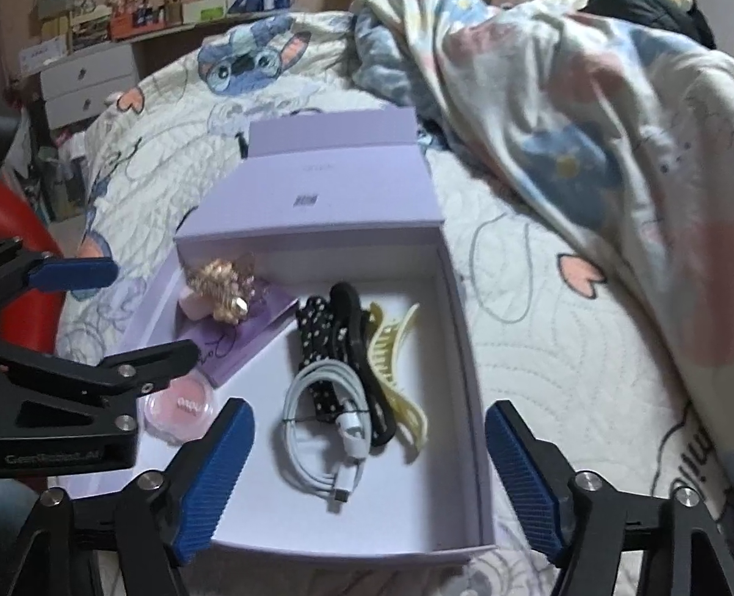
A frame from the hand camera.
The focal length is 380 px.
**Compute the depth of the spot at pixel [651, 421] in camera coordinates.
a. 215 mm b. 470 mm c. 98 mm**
a. 215 mm

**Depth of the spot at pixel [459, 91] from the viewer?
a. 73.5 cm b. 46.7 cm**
b. 46.7 cm

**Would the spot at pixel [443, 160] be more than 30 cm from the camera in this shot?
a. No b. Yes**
b. Yes

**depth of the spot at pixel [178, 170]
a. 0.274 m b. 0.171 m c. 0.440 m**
c. 0.440 m

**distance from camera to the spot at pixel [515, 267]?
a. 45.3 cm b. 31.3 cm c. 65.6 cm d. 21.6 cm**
b. 31.3 cm

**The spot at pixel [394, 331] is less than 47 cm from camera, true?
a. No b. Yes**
b. Yes

